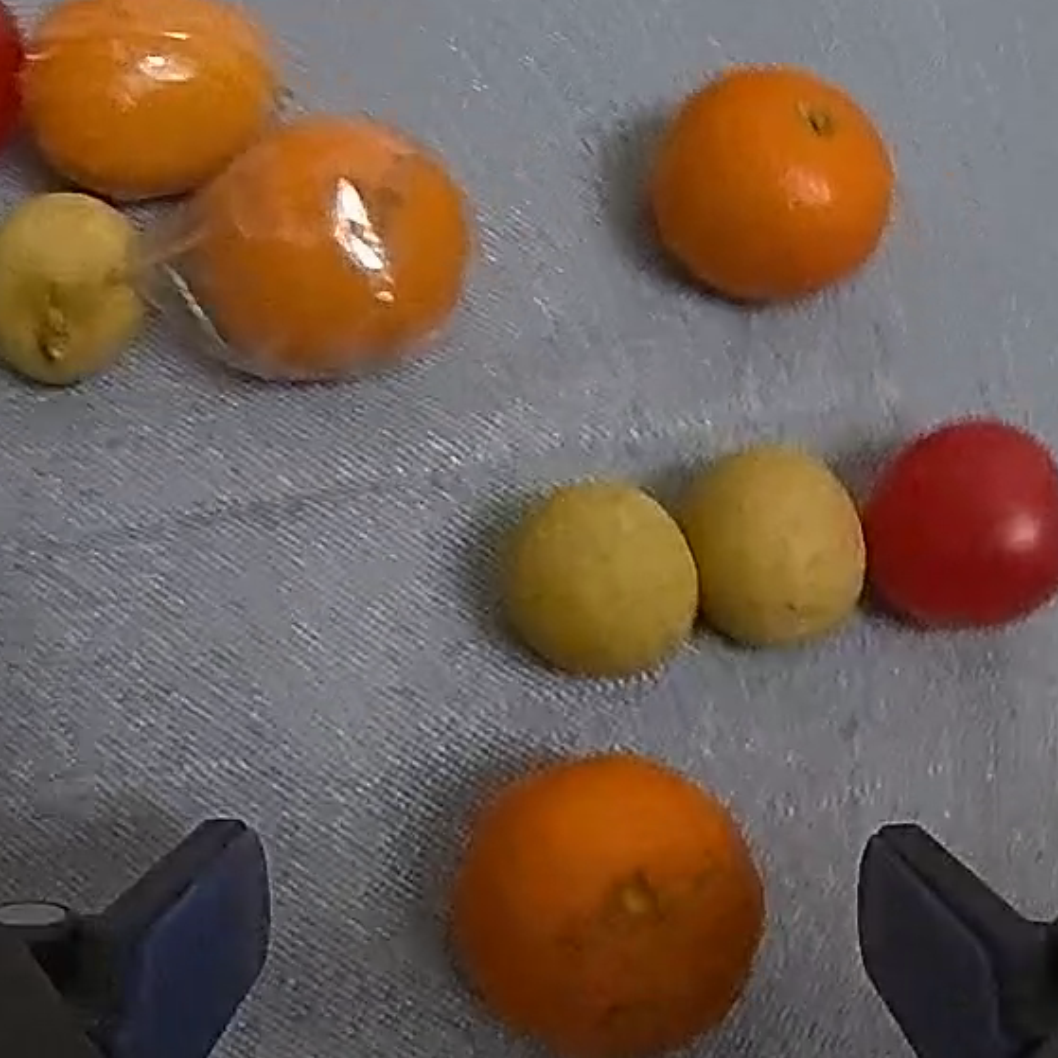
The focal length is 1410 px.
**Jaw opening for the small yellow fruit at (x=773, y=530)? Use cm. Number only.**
2.5

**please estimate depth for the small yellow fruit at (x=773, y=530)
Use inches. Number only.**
7.6

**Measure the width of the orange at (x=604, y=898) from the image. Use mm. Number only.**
37

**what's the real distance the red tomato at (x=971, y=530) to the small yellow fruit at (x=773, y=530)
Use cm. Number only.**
3.0

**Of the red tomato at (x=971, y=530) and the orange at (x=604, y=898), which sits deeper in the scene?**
red tomato

